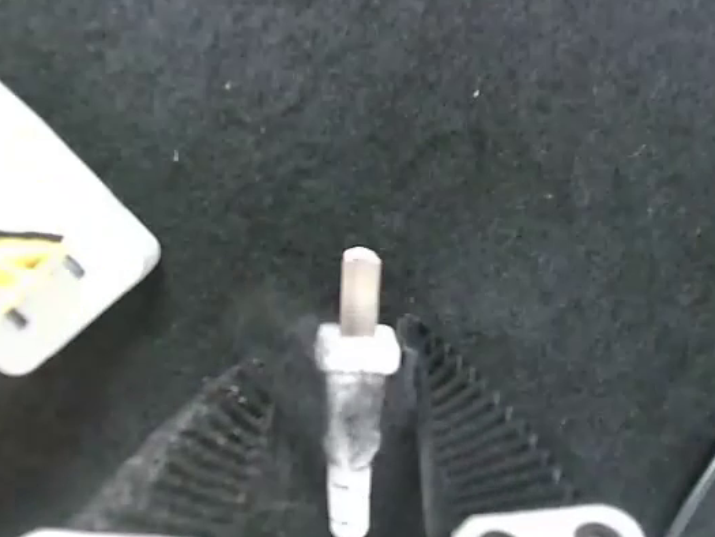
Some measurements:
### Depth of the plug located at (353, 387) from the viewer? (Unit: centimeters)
10.9 cm

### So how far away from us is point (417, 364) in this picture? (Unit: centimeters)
10.6 cm

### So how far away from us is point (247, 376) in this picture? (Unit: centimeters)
10.6 cm

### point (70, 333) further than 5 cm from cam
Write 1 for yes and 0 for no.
1

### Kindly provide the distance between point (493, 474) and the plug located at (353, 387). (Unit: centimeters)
3.2 cm

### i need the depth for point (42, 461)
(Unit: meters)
0.123 m

